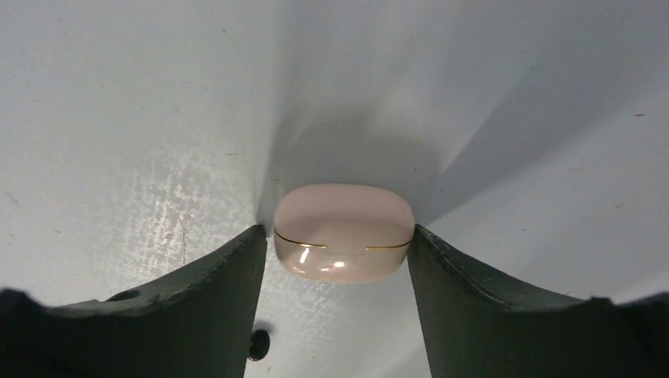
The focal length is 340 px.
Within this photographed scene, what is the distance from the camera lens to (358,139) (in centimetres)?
12.2

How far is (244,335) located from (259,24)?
0.099 m

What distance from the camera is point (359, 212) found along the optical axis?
0.402ft

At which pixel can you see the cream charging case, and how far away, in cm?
(344, 232), 12.1 cm

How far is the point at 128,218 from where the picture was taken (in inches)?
5.66

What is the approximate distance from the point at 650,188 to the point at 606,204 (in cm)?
1.7

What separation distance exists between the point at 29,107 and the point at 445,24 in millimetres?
133

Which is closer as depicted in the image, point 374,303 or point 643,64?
point 643,64

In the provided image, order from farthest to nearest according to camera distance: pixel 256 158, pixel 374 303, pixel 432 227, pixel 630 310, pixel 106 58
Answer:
1. pixel 374 303
2. pixel 432 227
3. pixel 256 158
4. pixel 106 58
5. pixel 630 310

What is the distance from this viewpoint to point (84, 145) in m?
0.119

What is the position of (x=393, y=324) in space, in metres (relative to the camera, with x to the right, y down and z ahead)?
(0.035, 0.083, 0.210)

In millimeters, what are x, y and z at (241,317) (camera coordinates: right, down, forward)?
(-31, 41, 110)

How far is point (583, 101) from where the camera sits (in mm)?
114

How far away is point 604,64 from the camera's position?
0.348ft

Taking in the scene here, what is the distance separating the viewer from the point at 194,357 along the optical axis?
0.075 m

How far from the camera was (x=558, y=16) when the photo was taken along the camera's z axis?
0.097 meters

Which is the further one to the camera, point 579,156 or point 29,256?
point 29,256

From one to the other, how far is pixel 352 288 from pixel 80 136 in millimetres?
138
